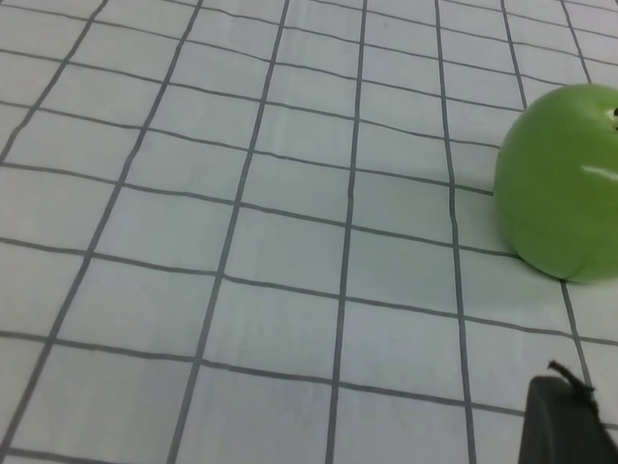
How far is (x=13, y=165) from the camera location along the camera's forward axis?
0.941 ft

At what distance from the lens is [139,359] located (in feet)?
0.765

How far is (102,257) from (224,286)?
0.046 metres

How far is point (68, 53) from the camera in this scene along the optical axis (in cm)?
34.6

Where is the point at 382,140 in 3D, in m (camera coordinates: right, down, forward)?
(0.036, -0.045, 0.342)

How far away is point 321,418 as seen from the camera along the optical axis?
22.9 centimetres

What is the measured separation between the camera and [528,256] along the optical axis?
0.940ft

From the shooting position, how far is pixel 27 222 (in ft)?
0.877

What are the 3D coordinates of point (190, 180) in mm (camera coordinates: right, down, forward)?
(-50, -22, 298)

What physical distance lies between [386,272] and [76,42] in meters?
0.196

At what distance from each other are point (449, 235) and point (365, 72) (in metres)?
0.125

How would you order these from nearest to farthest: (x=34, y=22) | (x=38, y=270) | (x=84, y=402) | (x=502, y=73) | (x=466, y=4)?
(x=84, y=402) < (x=38, y=270) < (x=34, y=22) < (x=502, y=73) < (x=466, y=4)

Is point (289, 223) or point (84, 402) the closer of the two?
point (84, 402)

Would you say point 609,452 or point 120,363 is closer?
point 609,452

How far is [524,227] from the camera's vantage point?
0.276 metres

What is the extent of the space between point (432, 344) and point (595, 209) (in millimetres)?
79

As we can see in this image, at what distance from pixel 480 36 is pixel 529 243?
20.2 cm

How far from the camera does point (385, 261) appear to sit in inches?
11.21

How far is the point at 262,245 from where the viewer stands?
0.916ft

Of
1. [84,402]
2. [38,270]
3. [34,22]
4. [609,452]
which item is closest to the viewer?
[609,452]

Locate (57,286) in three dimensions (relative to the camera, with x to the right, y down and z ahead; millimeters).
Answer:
(-88, 19, 249)

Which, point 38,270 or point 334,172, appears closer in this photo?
point 38,270

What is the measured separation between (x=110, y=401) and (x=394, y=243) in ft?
0.429
